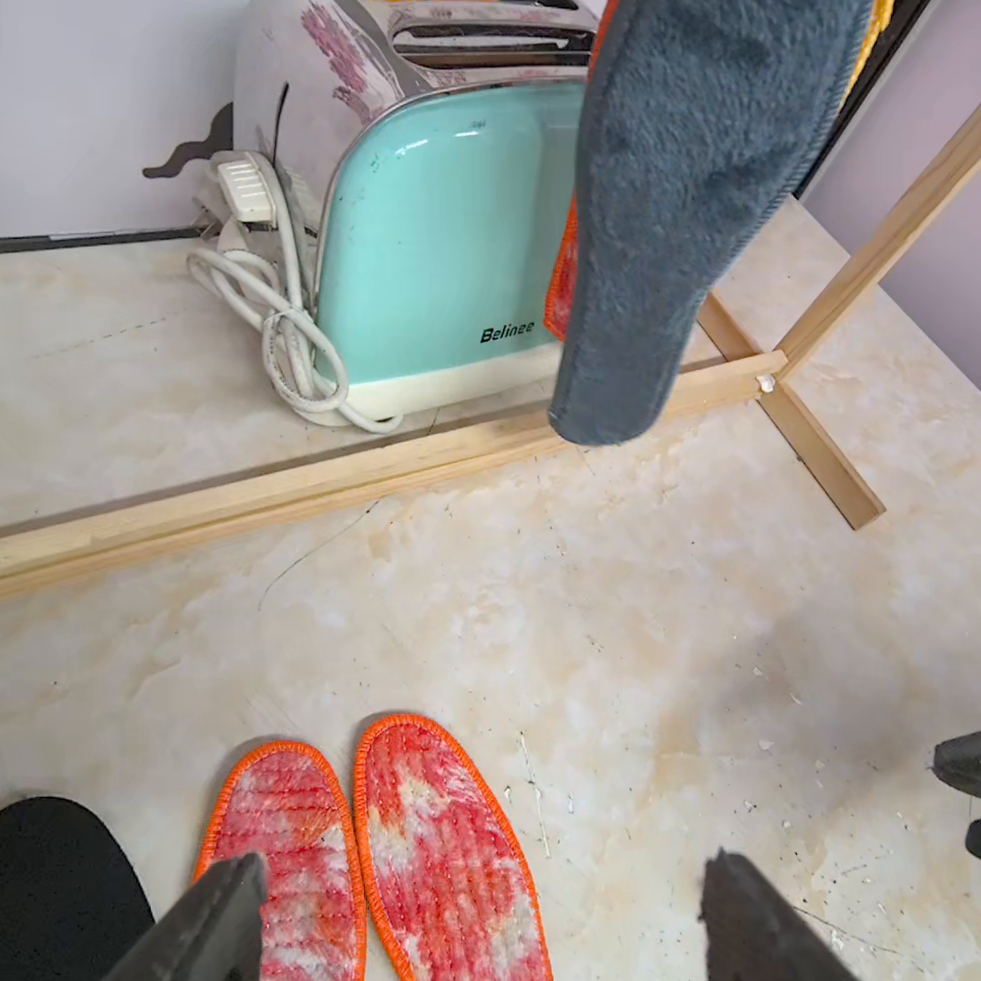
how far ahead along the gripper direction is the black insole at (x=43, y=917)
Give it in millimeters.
104 mm.

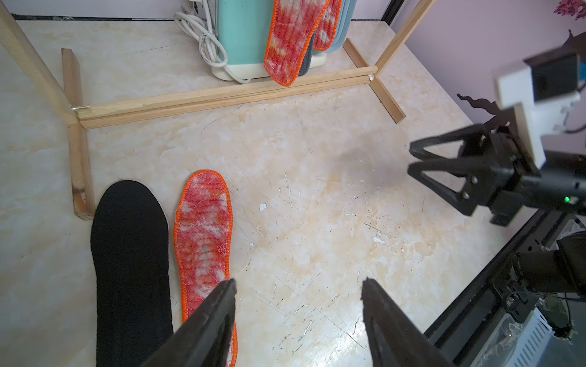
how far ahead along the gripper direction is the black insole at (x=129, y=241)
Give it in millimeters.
127 mm.

